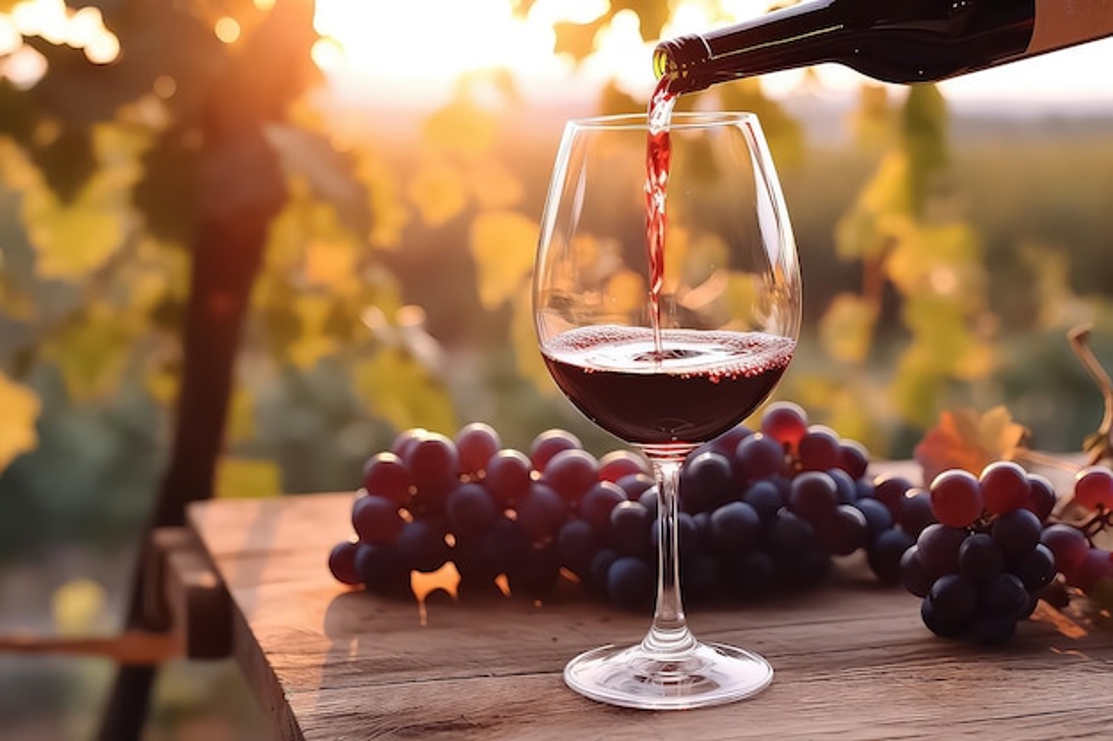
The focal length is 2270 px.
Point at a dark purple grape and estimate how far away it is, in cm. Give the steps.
Location: (434, 466)
Endpoints: (432, 432), (436, 500)
Apparent size = √((436 - 432)² + (500 - 432)²) = 68 px
Physical size ≈ 2.8 cm
Distance = focal length × physical size / apparent size = 2270 × 2.8 / 68 = 93.5 cm
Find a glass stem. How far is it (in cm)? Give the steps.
Location: (669, 573)
Endpoints: (667, 461), (667, 660)
Apparent size = 660 - 461 = 199 px
Physical size ≈ 7.3 cm
Distance = focal length × physical size / apparent size = 2270 × 7.3 / 199 = 83.3 cm
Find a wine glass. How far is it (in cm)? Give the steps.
Location: (667, 342)
Endpoints: (667, 704), (672, 118)
Apparent size = √((672 - 667)² + (704 - 118)²) = 586 px
Physical size ≈ 21.1 cm
Distance = focal length × physical size / apparent size = 2270 × 21.1 / 586 = 81.7 cm
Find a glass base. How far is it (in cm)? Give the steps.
Location: (667, 676)
Endpoints: (564, 677), (772, 676)
Apparent size = √((772 - 564)² + (677 - 676)²) = 208 px
Physical size ≈ 7.4 cm
Distance = focal length × physical size / apparent size = 2270 × 7.4 / 208 = 80.8 cm
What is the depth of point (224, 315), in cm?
121.4
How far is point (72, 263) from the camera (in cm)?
125.0
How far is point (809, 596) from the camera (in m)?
0.919
